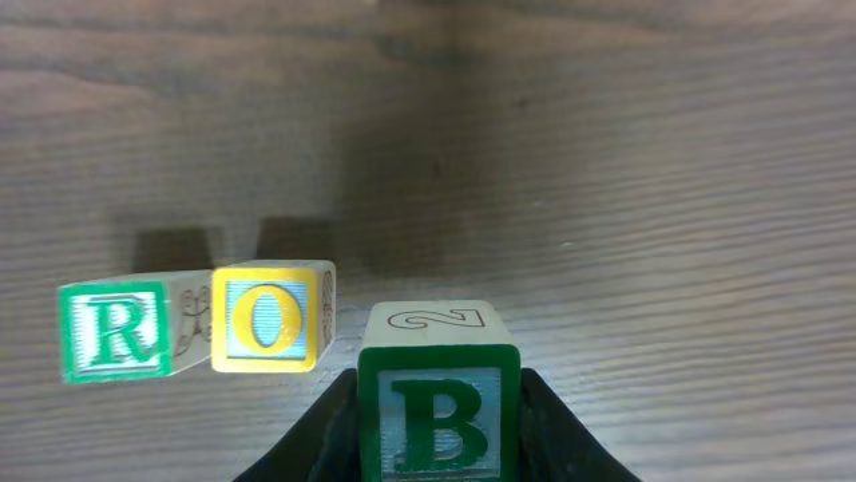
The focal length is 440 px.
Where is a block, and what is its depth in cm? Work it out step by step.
Position in the image: (438, 368)
Endpoints: (359, 390), (518, 390)
Size in pixels = 518 − 359 = 159 px
Real size ≈ 2.9 cm
Distance = focal length × real size / size in pixels = 440 × 2.9 / 159 = 8.0 cm
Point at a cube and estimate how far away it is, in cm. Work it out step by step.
Position in the image: (135, 316)
Endpoints: (133, 275), (140, 378)
Size in pixels = √((140 − 133)² + (378 − 275)²) = 103 px
Real size ≈ 2.9 cm
Distance = focal length × real size / size in pixels = 440 × 2.9 / 103 = 12.4 cm
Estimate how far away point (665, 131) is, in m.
0.155
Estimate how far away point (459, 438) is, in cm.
7.8
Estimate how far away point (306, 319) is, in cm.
12.3
